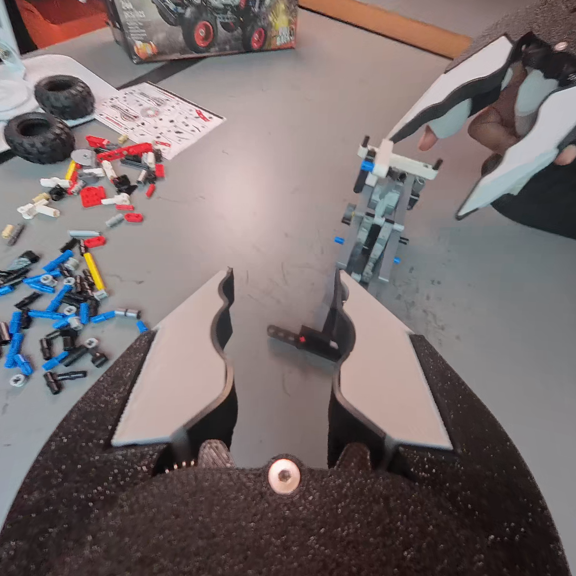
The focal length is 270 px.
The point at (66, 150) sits 285 mm from the camera.
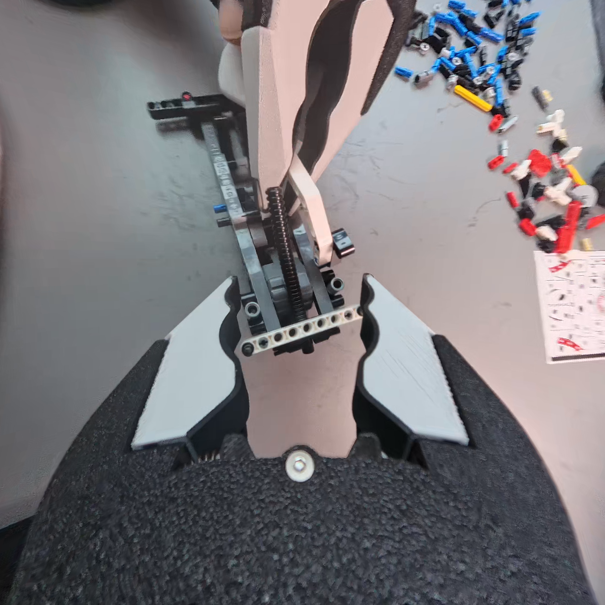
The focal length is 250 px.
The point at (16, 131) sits 169 mm from the camera.
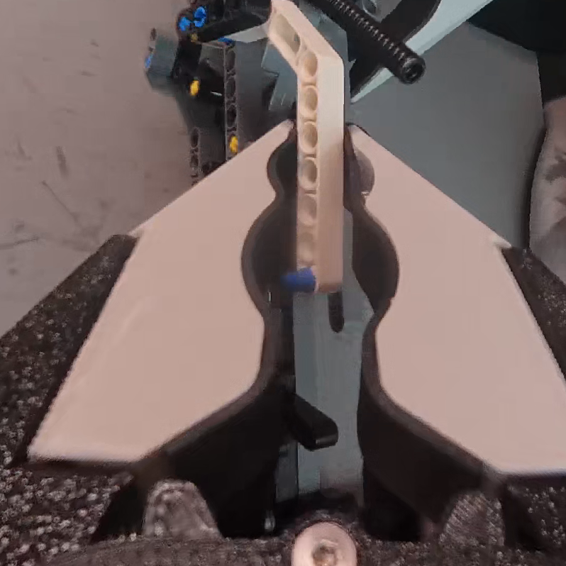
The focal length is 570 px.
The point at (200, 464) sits 73 mm from the camera.
